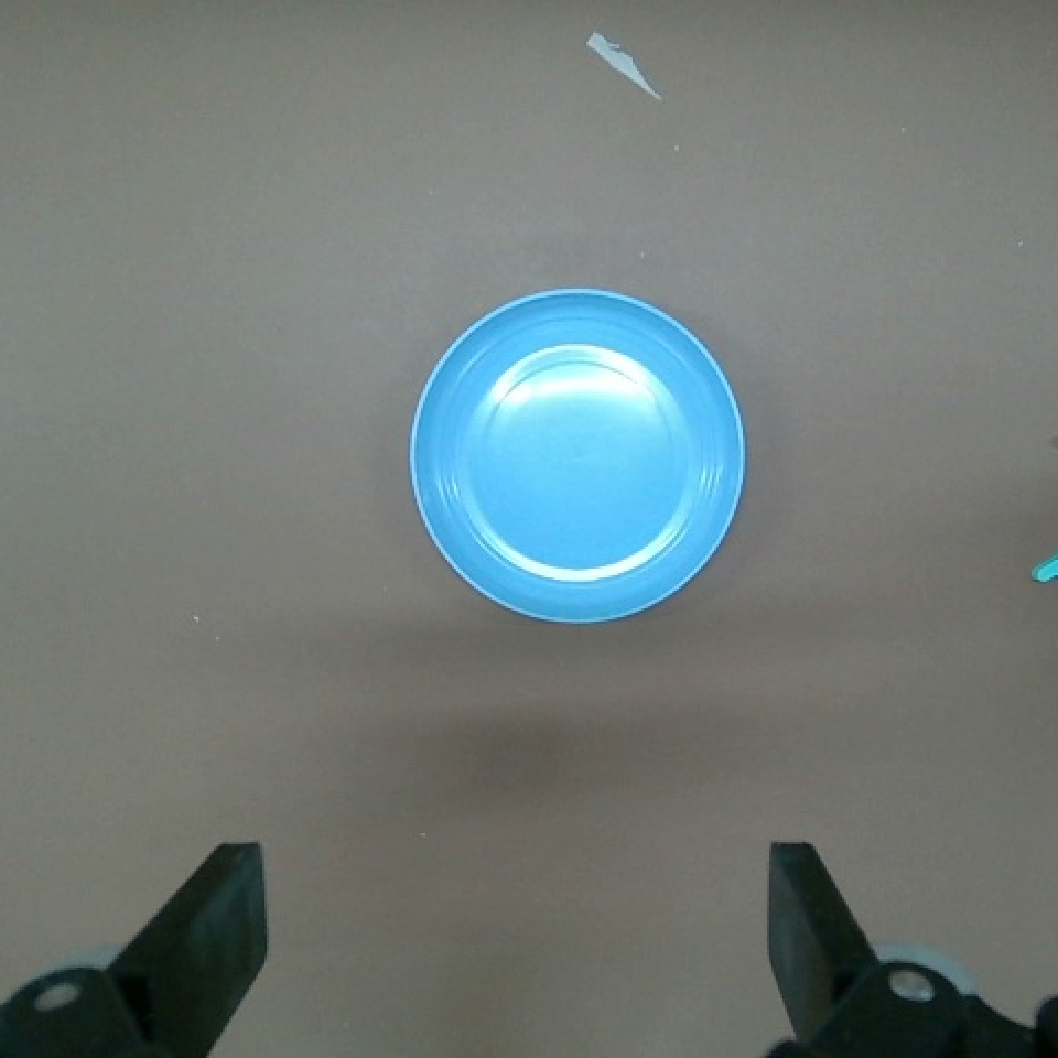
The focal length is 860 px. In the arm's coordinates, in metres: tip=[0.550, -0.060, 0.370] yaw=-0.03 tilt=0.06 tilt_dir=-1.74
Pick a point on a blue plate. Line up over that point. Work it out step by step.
Blue plate: at (576, 459)
Spot straight below the gripper: (561, 553)
Offset right in the image ≈ 0.009 m
Offset up in the image ≈ 0.057 m
Image right, in the arm's axes = (cos(yaw), sin(yaw)) = (cos(-0.03), sin(-0.03)) = (1.000, -0.030)
Image up, in the arm's axes = (-sin(yaw), cos(yaw)) = (0.030, 1.000)
Move = offset right × image right + offset up × image up = 0.009 × (1.000, -0.030) + 0.057 × (0.030, 1.000) = (0.011, 0.057) m
Target = tip + move = (0.550, -0.060) + (0.011, 0.057) = (0.561, -0.003) m
Length of the move = √(0.011² + 0.057²) = 0.058 m
Lined up already (within 0.02 m)? 0.058 ≥ 0.02, so no
